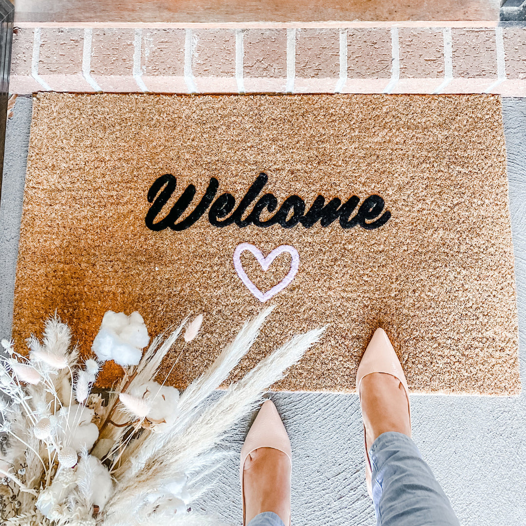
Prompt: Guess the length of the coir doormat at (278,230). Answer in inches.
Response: about 29.5 in

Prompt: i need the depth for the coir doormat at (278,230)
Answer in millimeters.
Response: about 863 mm

